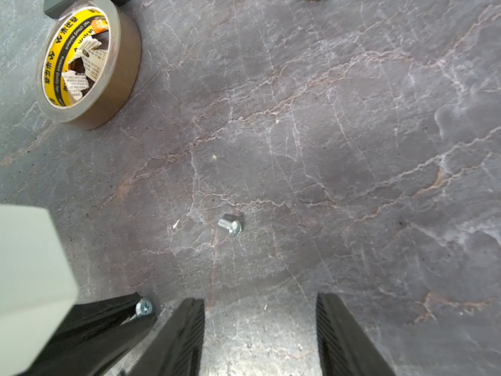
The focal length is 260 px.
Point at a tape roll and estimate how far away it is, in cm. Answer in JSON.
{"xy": [94, 14], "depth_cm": 21.5}
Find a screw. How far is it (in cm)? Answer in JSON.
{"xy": [232, 226], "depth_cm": 14.9}
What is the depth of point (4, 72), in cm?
29.2
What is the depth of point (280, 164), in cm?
14.8
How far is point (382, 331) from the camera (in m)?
0.117
